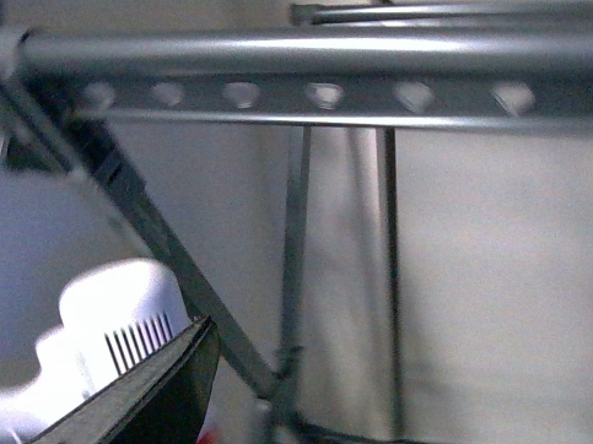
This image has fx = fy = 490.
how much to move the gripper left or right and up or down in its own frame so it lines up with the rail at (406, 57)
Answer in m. 0.010 to the right / 0.025 up
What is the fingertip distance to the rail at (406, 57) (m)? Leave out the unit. 0.195
